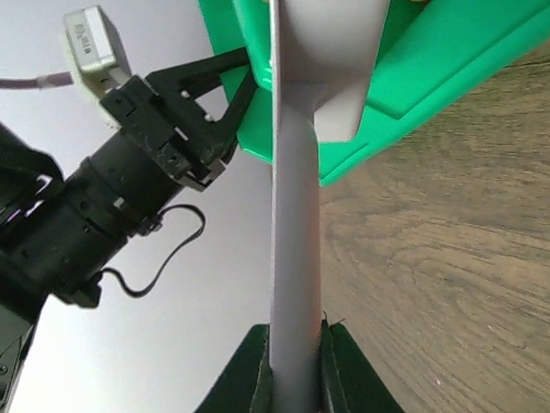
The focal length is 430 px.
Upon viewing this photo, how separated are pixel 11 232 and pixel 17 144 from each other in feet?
0.176

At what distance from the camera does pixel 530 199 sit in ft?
0.522

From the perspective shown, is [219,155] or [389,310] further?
[389,310]

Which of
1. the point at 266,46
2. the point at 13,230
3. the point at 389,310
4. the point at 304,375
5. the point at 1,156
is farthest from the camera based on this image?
the point at 389,310

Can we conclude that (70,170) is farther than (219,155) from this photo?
Yes

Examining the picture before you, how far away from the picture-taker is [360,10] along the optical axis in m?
0.089

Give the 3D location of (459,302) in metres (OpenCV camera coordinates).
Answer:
(0.100, 0.052, 0.230)

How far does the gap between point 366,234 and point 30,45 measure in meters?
0.545

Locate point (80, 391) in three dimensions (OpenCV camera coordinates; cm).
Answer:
(-29.8, 28.4, 67.2)

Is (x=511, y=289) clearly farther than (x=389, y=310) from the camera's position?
No

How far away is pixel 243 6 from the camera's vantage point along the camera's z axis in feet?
0.583

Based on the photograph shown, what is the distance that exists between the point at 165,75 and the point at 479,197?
0.640 ft

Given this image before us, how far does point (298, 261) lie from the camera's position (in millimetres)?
82

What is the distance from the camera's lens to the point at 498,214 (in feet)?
0.588

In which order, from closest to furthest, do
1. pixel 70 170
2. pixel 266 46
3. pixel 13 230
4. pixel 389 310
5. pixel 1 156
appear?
pixel 266 46 → pixel 1 156 → pixel 13 230 → pixel 389 310 → pixel 70 170

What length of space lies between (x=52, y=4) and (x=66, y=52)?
0.415 m

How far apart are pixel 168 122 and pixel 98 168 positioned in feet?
0.180

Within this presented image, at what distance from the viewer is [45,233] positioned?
0.867 feet

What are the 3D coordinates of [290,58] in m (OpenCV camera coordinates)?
(0.004, -0.035, 0.101)

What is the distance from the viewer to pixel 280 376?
0.074 metres

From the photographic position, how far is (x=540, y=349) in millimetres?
178

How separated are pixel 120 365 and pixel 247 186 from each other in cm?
34.2

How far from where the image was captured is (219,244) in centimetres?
68.5
